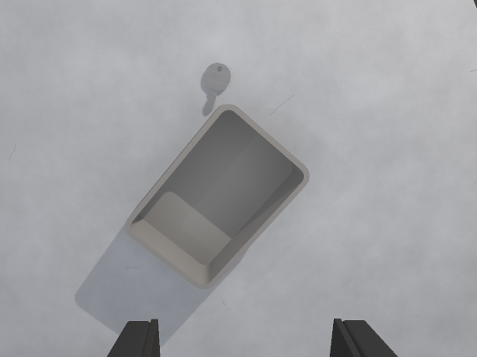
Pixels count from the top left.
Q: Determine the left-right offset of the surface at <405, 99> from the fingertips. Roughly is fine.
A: right: 16 centimetres
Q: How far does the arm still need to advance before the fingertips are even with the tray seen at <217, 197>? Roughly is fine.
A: approx. 23 centimetres
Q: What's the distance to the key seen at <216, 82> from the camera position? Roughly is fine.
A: approx. 32 centimetres
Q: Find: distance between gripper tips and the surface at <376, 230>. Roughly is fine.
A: approx. 28 centimetres
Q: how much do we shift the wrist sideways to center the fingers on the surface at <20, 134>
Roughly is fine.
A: left: 18 centimetres
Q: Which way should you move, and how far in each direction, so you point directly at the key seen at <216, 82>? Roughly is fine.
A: left: 1 centimetre and up: 7 centimetres
